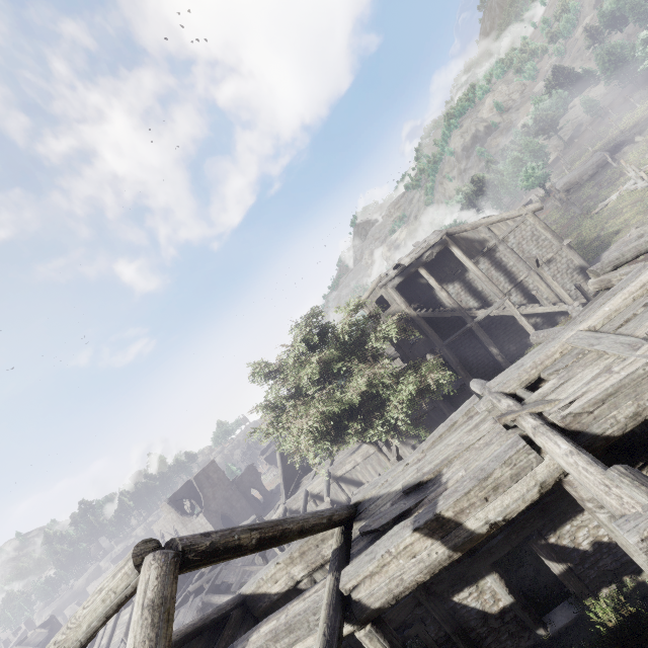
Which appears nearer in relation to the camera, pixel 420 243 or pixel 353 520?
pixel 353 520

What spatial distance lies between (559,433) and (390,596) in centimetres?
411

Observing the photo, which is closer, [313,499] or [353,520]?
[353,520]

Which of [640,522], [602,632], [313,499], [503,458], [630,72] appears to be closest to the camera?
[640,522]

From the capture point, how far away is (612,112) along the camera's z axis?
6831cm

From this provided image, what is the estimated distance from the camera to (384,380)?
1412cm

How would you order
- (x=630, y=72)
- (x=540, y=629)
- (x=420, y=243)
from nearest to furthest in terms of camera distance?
(x=540, y=629)
(x=420, y=243)
(x=630, y=72)

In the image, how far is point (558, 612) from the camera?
833 cm

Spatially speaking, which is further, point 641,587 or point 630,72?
point 630,72

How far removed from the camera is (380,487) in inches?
328

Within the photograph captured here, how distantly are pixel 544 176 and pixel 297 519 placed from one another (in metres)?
74.3

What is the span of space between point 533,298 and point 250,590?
21.9 meters

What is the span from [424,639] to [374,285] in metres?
16.9

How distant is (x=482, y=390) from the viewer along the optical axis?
313 inches

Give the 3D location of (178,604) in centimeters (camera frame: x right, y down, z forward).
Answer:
(-1211, 2343, 2702)

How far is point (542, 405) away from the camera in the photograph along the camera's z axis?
235 inches

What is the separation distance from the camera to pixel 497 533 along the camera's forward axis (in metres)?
8.14

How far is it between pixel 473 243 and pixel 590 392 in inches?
738

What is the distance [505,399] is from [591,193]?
4784cm

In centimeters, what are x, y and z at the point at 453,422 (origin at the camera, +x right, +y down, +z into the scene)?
(315, 241, 790)

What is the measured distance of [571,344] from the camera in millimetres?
6875

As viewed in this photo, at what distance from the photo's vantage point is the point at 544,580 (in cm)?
924

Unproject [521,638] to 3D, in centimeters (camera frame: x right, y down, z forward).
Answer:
(505, 802, 827)
